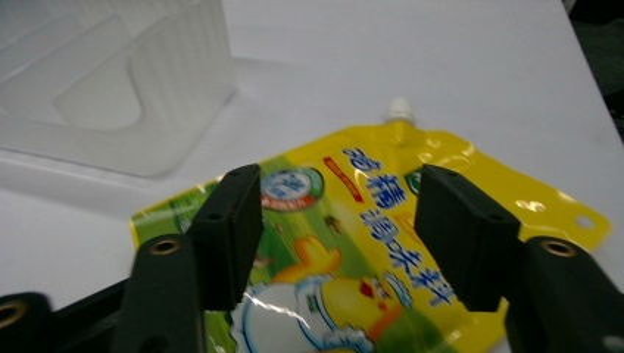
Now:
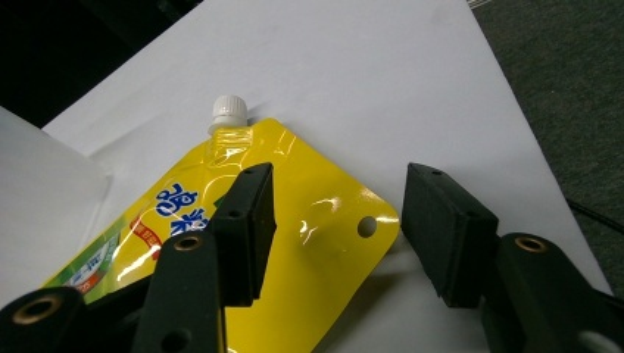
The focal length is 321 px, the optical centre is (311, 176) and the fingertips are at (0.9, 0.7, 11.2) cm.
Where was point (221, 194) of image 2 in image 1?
[407, 172]
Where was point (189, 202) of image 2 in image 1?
[375, 167]
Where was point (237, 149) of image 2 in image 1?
[414, 142]
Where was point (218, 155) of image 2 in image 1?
[400, 142]
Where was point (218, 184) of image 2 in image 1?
[402, 163]
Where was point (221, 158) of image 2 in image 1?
[403, 141]
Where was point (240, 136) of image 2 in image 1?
[416, 133]
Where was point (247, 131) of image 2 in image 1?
[423, 132]
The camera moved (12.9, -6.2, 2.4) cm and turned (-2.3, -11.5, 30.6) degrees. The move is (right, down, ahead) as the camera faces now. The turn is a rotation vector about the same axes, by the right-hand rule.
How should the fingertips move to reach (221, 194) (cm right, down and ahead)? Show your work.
Same point in image 1: (407, 172)
Lens distortion: small
With the camera's turn undone = (407, 172) rotated by (2.3, 11.5, -30.6) degrees = (459, 88)
Parallax in x = 459 - 221 = 238 px
Pixels from centre = 459 - 311 = 148 px
Depth = (focal length * move right - pixels from centre * move ahead) / parallax = (321 * 12.9 - 148 * 2.4) / 238 = (4140.9 - 355.2) / 238 = 3785.7 / 238 = 15.9 cm
Right of the camera = (x - centre x) * depth / focal length = (221 - 311) * 15.9 / 321 = -4.5 cm
Down from the camera = (y - centre y) * depth / focal length = (194 - 176) * 15.9 / 321 = 0.9 cm
Offset = (right, down, depth) - fingertips = (-4.5, 0.9, 15.9) - (0.9, 0.7, 11.2) = (-5.4, 0.2, 4.7) cm
Between the fingers? no
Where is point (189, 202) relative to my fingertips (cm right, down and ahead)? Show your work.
Same point in image 1: (375, 167)
Lens distortion: small
With the camera's turn undone = (375, 167) rotated by (2.3, 11.5, -30.6) degrees = (425, 103)
Parallax in x = 425 - 189 = 236 px
Pixels from centre = 425 - 311 = 114 px
Depth = (focal length * move right - pixels from centre * move ahead) / parallax = (321 * 12.9 - 114 * 2.4) / 236 = (4140.9 - 273.6) / 236 = 3867.3 / 236 = 16.4 cm
Right of the camera = (x - centre x) * depth / focal length = (189 - 311) * 16.4 / 321 = -6.2 cm
Down from the camera = (y - centre y) * depth / focal length = (202 - 176) * 16.4 / 321 = 1.3 cm
Offset = (right, down, depth) - fingertips = (-6.2, 1.3, 16.4) - (0.9, 0.7, 11.2) = (-7.1, 0.6, 5.2) cm
Between the fingers? no
